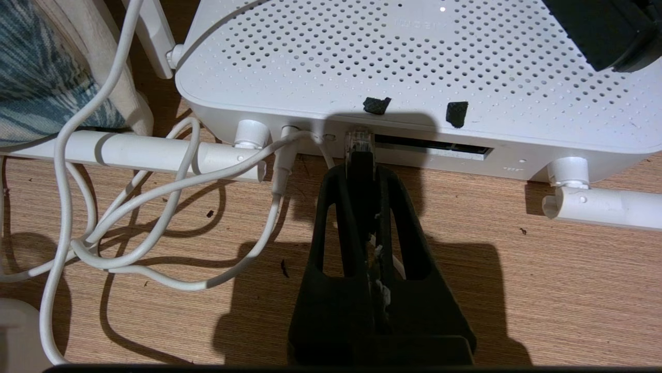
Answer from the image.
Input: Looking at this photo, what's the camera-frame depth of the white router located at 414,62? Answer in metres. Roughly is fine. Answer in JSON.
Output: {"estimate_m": 0.14}
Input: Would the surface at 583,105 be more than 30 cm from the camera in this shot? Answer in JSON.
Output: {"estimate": false}
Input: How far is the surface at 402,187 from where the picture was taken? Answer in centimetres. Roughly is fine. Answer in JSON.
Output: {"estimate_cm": 12}
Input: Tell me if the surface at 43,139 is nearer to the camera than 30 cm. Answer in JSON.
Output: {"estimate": true}
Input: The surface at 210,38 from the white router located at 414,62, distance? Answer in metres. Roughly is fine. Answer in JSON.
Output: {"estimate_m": 0.09}
